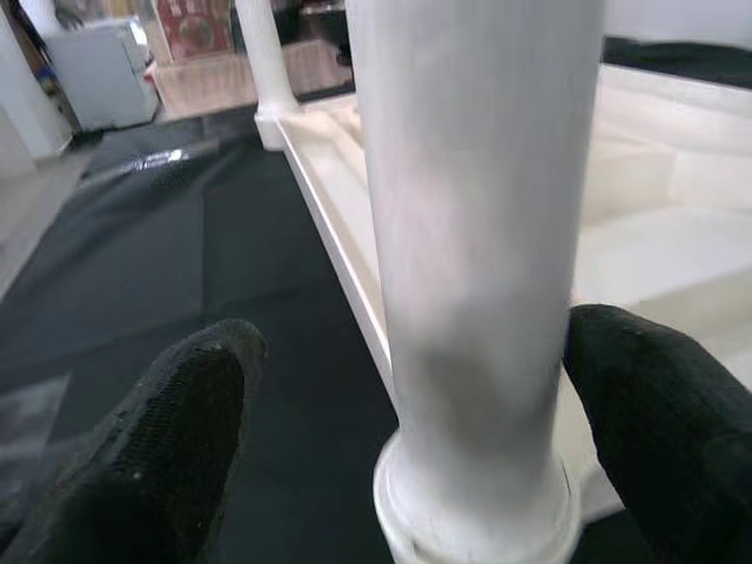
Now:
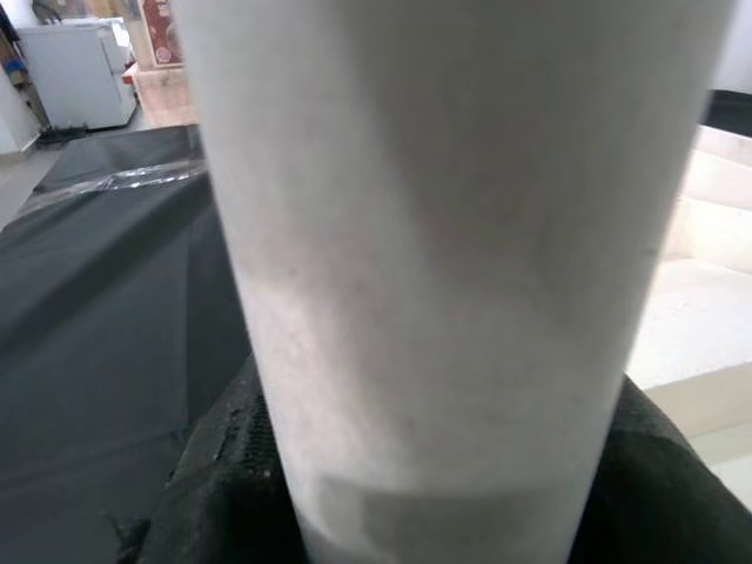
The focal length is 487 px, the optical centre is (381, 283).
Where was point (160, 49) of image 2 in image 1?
[175, 46]
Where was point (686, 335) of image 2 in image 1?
hidden
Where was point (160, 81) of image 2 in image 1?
[177, 76]
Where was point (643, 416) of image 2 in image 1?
on the gripper
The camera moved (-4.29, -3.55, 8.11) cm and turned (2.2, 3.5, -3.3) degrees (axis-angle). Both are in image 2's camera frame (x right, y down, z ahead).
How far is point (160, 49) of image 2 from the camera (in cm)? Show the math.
Same point in image 1: (175, 46)
Lens distortion: small
Corrected for the turn = (175, 46) rotated by (-2.2, -3.5, 3.3) degrees = (157, 50)
Disparity in x = 157 - 160 = -3 px, too small to triangulate
Estimated depth ~ 120.3 cm
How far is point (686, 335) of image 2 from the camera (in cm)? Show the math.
Same point in image 1: hidden, so can't triangulate
Estimated depth ~ 21.1 cm
